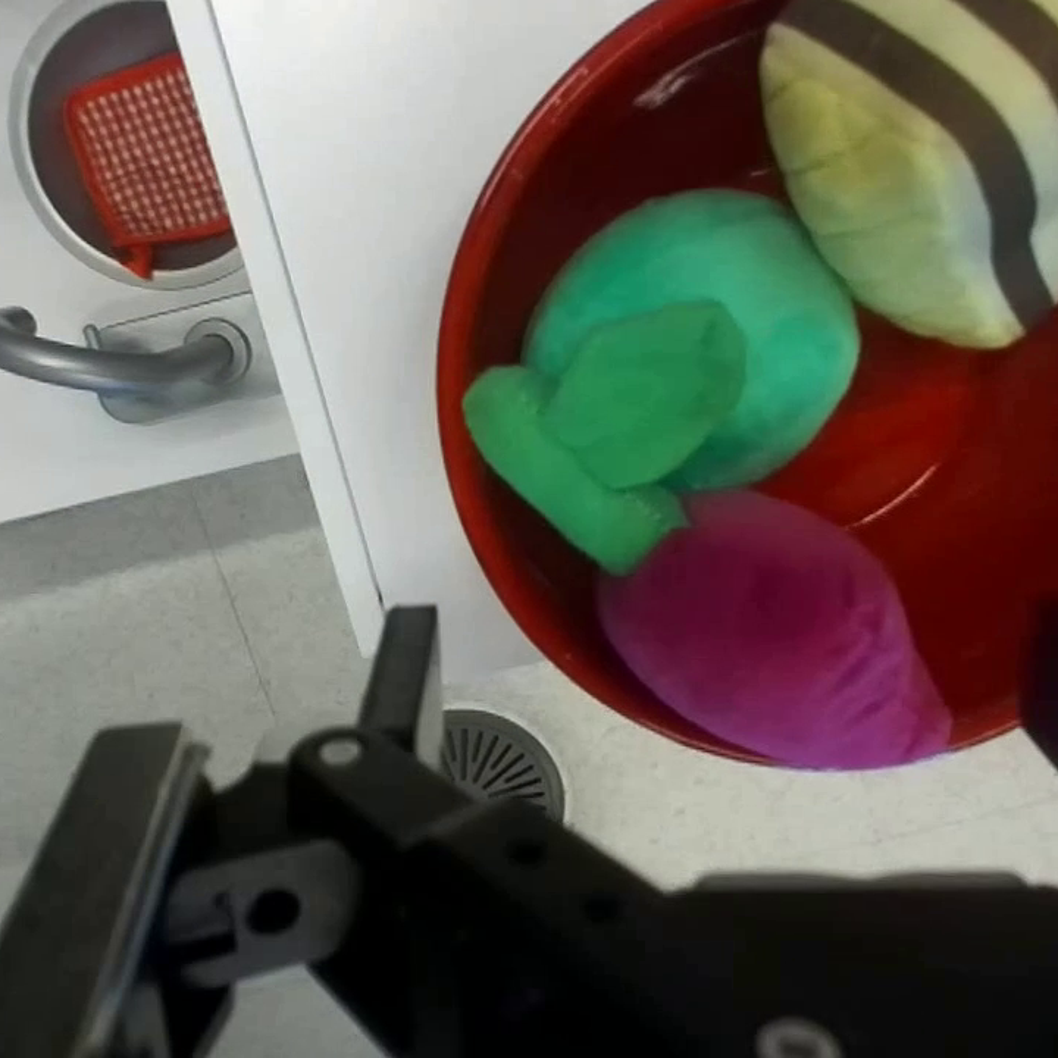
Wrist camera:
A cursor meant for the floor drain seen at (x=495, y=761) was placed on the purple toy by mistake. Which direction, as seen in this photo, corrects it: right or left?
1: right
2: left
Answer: 2
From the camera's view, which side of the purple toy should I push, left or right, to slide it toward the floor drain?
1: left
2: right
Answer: 2
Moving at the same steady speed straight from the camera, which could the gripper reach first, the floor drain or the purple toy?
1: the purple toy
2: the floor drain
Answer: 1
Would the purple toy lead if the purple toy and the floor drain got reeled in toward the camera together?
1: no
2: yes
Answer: 2
